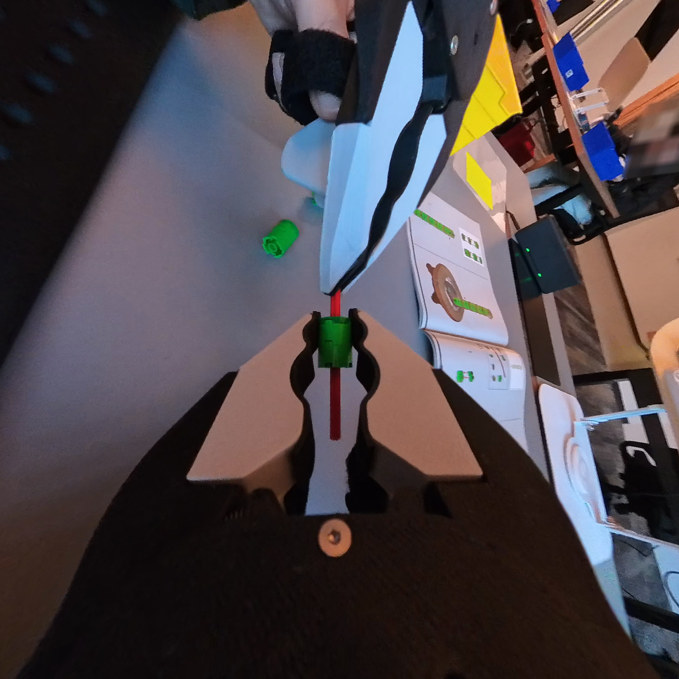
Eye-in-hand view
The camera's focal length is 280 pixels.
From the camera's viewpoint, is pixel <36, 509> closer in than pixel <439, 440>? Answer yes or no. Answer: No.
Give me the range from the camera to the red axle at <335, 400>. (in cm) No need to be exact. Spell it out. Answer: Thirteen centimetres.
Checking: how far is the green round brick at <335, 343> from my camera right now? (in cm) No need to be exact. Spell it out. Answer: Thirteen centimetres.
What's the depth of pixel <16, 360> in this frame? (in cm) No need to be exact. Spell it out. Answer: Eleven centimetres.
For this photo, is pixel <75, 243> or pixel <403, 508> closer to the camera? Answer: Pixel <403, 508>.
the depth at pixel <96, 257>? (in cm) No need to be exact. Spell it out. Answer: Fourteen centimetres.
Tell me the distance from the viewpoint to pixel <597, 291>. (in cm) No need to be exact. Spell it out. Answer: Four hundred thirty-six centimetres.
